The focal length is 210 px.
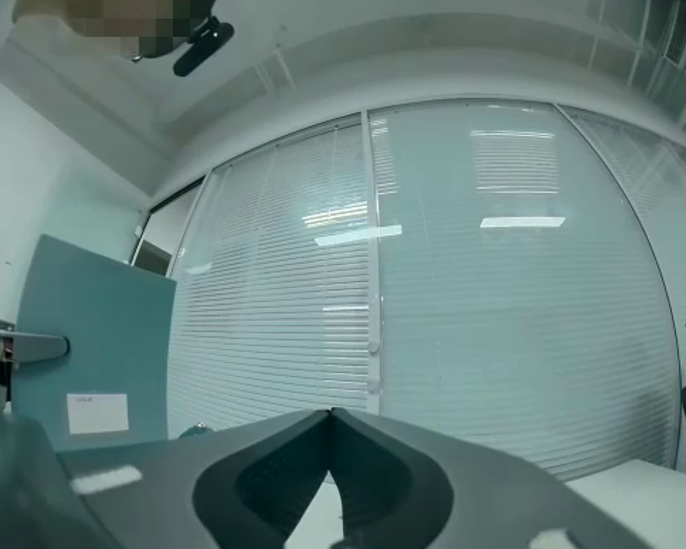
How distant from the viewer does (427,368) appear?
1.599 ft

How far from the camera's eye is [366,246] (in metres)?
0.69

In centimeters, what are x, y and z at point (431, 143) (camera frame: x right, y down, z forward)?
(36.2, -54.0, 80.0)

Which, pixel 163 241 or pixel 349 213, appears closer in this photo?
pixel 349 213

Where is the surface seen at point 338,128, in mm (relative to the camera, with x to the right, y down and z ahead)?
(-19, -780, 1052)

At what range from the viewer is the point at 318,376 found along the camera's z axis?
0.55m

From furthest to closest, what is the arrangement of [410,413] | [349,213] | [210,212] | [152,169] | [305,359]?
1. [152,169]
2. [210,212]
3. [349,213]
4. [305,359]
5. [410,413]

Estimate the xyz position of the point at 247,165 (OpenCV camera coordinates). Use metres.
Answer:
(-0.567, -0.676, 1.183)

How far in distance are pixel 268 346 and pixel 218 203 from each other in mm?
921

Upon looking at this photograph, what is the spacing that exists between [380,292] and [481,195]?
478mm

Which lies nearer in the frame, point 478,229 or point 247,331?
point 478,229

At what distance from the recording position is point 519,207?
585mm

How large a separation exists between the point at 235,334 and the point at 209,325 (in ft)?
0.53

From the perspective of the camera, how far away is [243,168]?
1187 millimetres

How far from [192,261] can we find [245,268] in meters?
0.41

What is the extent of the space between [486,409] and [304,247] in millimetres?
736

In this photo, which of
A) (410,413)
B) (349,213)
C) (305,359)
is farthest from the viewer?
(349,213)

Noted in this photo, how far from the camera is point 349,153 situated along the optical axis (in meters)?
0.92

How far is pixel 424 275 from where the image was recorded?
23.23 inches

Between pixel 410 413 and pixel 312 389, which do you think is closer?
pixel 410 413

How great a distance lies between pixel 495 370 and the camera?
435 mm

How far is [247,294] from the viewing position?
0.75 meters

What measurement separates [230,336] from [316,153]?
916mm
